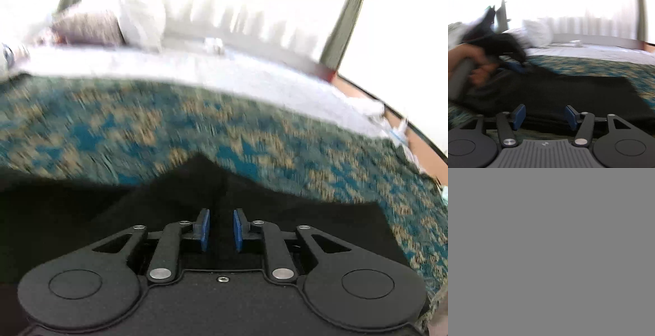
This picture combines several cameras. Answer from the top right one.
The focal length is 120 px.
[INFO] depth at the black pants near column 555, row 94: 278 millimetres
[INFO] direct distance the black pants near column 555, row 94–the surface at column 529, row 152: 228 millimetres
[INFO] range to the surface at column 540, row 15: 1659 millimetres
